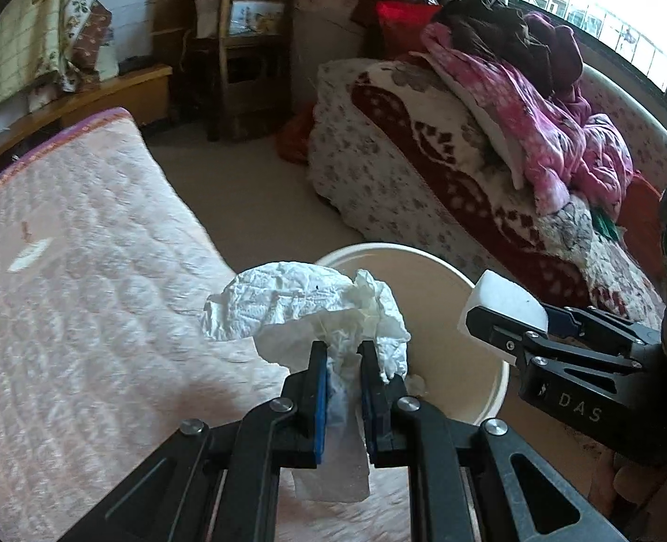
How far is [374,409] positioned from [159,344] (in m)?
0.15

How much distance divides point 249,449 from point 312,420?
1.9cm

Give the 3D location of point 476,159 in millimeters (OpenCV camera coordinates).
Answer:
(298, -234, 517)

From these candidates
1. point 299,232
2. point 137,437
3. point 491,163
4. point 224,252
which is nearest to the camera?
point 137,437

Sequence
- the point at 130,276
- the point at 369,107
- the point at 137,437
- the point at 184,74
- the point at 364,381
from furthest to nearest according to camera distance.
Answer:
the point at 184,74
the point at 369,107
the point at 130,276
the point at 137,437
the point at 364,381

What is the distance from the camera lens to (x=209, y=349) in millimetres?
164

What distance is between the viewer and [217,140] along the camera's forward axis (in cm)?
121.3

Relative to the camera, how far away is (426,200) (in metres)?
0.61

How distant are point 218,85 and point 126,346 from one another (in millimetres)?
1237

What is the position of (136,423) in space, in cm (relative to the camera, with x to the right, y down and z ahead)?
(-11.7, 8.8, 12.2)

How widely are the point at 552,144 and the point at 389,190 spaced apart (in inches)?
16.19

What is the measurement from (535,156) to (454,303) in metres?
0.34

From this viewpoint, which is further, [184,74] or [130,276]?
[184,74]

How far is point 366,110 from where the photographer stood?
58.3 centimetres

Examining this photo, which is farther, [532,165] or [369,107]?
[369,107]

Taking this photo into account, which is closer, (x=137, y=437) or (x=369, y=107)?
(x=137, y=437)

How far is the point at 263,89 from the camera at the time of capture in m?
1.12

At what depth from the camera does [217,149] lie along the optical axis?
116.6 centimetres

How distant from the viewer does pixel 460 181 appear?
51.6 cm

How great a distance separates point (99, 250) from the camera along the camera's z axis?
0.19 meters

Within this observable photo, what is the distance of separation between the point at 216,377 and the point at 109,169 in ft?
1.05

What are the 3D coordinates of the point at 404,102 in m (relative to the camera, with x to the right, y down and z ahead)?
(0.153, -0.369, 0.538)

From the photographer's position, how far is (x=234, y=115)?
1098 millimetres
